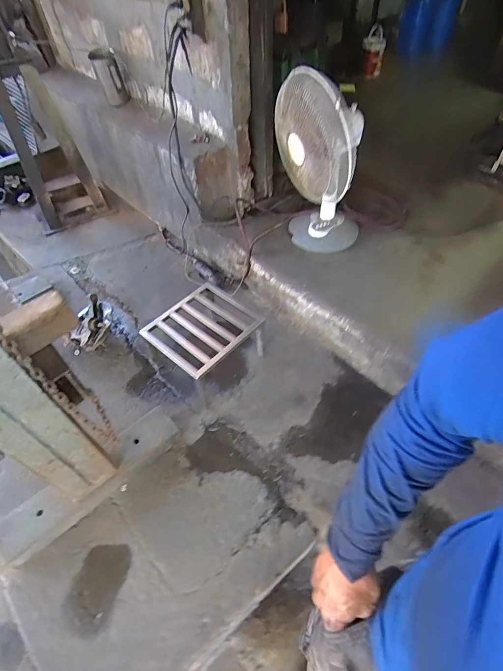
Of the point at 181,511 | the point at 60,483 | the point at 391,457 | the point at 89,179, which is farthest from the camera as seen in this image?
the point at 89,179

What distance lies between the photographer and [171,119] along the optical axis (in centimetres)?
153.9

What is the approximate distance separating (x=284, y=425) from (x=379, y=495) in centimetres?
84.7

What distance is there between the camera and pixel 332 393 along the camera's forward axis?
1.35 meters

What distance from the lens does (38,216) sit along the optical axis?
86.79 inches

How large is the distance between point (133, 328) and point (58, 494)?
713mm

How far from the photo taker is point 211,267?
1806 mm

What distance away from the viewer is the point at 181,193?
1634 mm

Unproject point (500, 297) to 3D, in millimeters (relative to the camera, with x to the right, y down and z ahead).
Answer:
(1031, -155, 1515)

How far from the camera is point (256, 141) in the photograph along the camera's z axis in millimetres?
1545

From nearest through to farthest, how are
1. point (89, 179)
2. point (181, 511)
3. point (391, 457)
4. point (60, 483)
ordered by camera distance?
point (391, 457) → point (60, 483) → point (181, 511) → point (89, 179)

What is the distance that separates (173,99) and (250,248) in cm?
67.5

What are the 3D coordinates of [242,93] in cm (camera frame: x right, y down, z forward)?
(-3.5, -92.1, 139.1)

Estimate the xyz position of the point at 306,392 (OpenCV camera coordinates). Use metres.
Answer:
(0.205, 0.212, 1.359)

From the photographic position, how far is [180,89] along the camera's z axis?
1515 millimetres

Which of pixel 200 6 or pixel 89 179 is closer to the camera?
pixel 200 6

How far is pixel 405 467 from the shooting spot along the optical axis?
435 millimetres

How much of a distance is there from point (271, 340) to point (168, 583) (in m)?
0.87

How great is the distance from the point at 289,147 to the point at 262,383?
861 mm

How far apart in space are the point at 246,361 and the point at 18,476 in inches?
32.94

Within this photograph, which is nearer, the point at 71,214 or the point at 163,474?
the point at 163,474

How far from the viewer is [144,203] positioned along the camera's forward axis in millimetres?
2001

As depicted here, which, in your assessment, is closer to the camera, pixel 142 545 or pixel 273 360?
pixel 142 545
